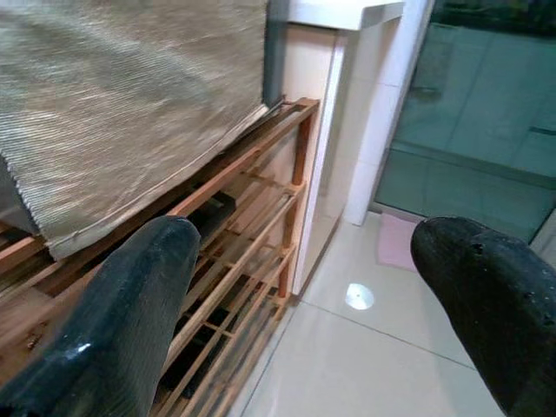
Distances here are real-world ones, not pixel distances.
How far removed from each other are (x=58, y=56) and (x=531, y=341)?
0.798 feet

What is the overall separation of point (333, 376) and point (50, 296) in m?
0.764

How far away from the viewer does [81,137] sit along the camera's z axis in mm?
221

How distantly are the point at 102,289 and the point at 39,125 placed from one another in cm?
18.5

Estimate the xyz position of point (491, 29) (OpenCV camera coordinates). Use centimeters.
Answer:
(62.5, -51.6, 100.8)

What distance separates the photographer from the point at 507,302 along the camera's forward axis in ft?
0.217

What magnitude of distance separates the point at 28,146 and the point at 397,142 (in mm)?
1227

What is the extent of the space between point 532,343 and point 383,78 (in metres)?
1.083

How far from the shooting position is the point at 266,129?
52.0 centimetres

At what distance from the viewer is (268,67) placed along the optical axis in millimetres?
464

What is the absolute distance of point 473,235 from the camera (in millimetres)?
77

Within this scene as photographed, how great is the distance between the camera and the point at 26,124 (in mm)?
195

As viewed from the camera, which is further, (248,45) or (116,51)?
(248,45)

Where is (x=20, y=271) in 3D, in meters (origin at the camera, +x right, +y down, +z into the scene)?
(-0.182, 0.047, 0.243)

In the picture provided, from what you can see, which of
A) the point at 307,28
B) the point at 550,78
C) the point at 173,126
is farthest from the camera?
the point at 550,78

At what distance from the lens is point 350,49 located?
0.646 m

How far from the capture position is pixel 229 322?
674 mm

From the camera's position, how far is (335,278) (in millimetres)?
1064

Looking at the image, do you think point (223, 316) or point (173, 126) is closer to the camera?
point (173, 126)

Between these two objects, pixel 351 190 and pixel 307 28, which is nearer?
pixel 307 28

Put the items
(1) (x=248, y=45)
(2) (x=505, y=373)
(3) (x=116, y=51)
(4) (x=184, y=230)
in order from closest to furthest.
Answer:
(2) (x=505, y=373)
(4) (x=184, y=230)
(3) (x=116, y=51)
(1) (x=248, y=45)

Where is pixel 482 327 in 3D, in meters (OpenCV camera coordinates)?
(0.044, 0.026, 0.074)

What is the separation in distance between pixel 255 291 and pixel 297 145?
13.28 inches
